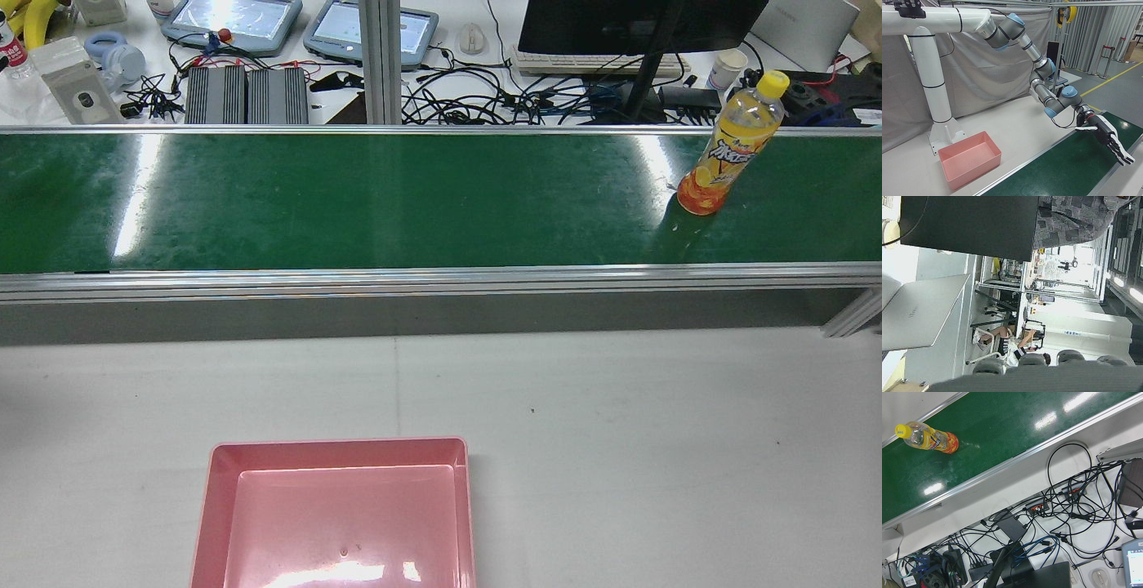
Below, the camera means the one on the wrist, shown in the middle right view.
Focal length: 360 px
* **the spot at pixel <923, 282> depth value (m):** 1.006
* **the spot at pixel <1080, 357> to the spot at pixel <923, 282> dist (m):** 0.900
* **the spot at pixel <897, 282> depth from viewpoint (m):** 0.987
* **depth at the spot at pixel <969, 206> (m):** 0.785
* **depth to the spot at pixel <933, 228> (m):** 0.813
